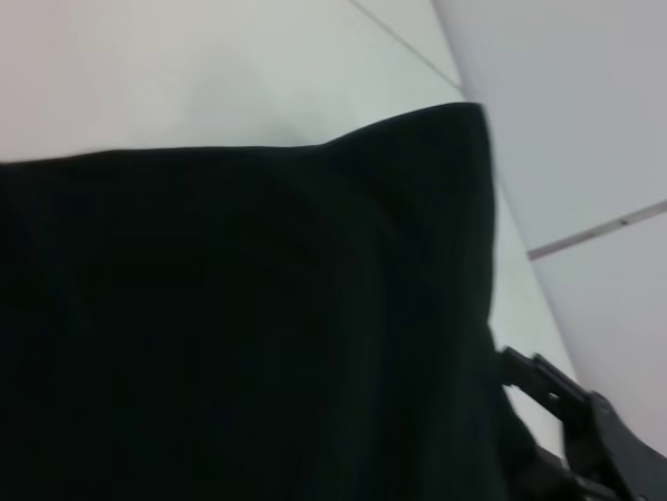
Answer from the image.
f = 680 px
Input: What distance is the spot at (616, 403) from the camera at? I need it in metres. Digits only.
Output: 0.700
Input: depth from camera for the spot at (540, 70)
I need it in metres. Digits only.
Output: 0.739
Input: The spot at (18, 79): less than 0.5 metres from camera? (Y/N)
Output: Y
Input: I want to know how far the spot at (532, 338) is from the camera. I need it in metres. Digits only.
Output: 0.609
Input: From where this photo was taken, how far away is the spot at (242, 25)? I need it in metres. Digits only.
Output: 0.338
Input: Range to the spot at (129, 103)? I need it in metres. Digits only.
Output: 0.236
